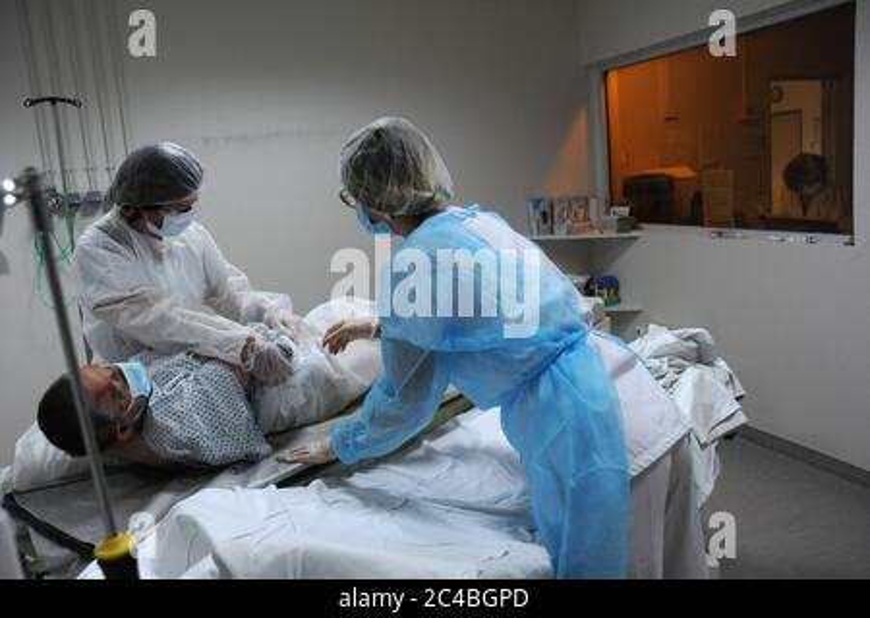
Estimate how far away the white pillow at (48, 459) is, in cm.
166.5
